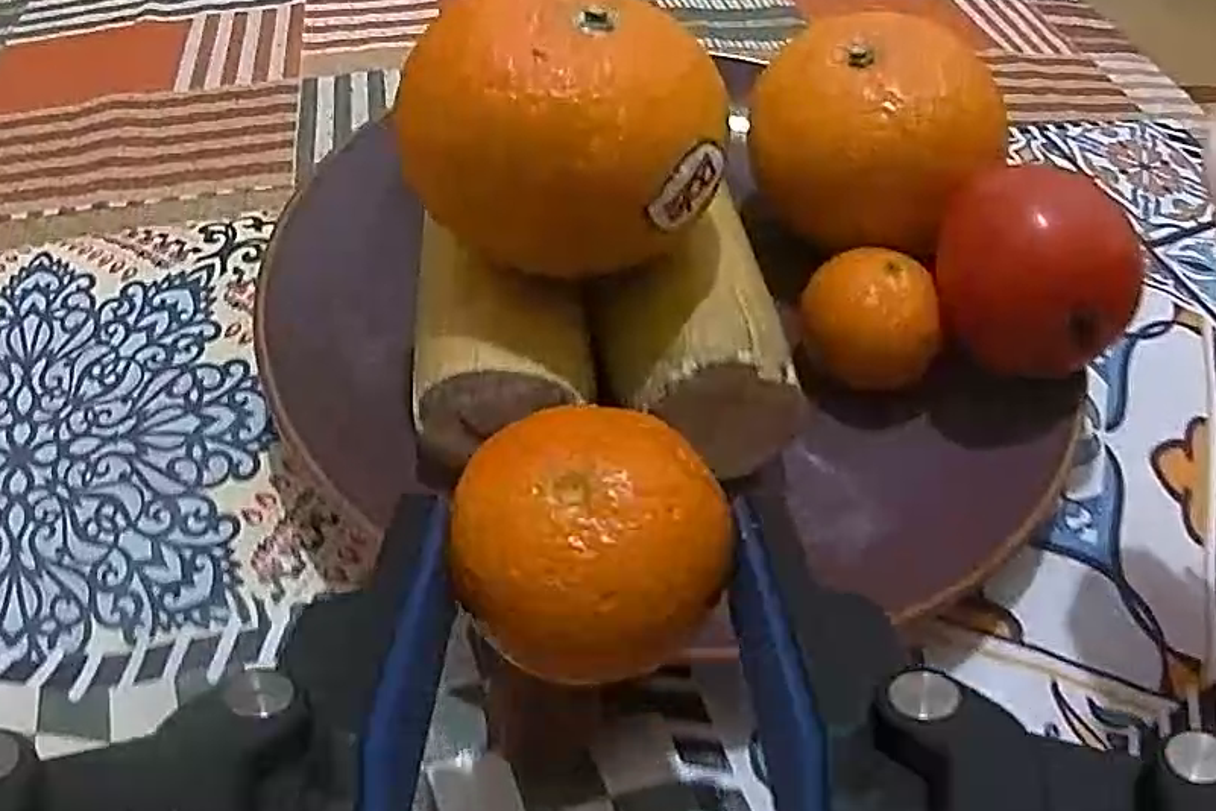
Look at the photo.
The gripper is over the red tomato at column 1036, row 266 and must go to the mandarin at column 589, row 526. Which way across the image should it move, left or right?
left
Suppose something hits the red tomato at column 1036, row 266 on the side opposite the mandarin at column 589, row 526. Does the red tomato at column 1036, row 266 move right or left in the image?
left
